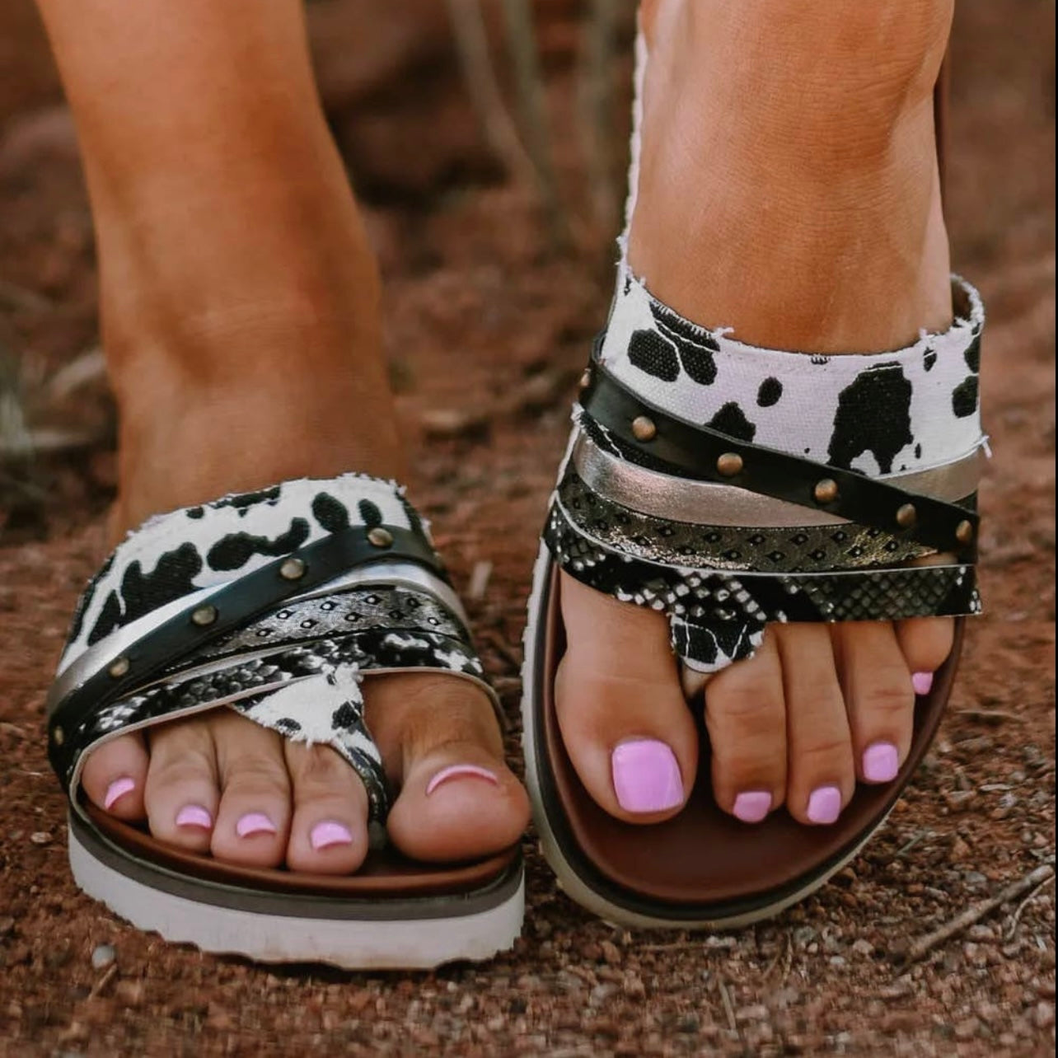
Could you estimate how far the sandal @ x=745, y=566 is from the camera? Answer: 51.1 cm
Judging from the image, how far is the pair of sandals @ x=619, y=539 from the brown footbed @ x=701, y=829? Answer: 7.1 cm
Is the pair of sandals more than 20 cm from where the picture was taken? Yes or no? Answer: Yes
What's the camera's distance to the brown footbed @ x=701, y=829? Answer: 51.8 cm
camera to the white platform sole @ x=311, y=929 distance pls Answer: 48.3 cm
